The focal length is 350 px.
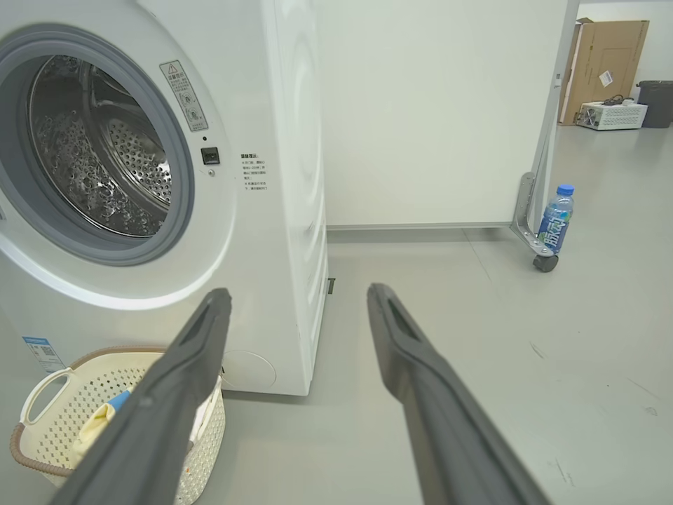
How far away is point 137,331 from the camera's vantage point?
56.9cm

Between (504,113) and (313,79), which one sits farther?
(504,113)

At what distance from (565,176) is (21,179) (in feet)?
6.277

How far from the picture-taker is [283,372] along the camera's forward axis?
587 mm

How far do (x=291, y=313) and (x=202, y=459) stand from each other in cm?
23.8

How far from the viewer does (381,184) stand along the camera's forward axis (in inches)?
42.10

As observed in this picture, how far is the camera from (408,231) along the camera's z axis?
4.025 feet

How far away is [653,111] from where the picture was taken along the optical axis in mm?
2371

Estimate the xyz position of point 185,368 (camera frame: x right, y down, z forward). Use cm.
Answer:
(-3.3, 2.5, 7.3)

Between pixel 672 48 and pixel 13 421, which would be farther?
pixel 672 48

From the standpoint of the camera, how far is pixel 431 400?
2.89 inches

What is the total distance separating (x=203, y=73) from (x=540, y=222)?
40.68 inches

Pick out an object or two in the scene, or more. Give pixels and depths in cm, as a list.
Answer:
- dark bin (663, 102): 234.4 cm
- cardboard box (606, 62): 240.1 cm

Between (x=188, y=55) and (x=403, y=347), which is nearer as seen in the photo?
(x=403, y=347)

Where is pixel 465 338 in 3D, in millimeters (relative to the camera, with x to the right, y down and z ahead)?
(274, 185, 782)

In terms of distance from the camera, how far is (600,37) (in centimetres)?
232.2

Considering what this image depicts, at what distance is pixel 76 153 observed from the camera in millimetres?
581

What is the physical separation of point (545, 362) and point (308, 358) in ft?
1.524
